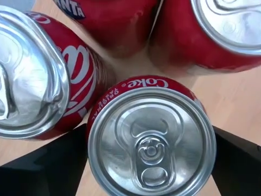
Input: Estimate the straight-line distance from the gripper tips to the Coke can at (149, 142). Use centimetres.
Output: 3.2 cm
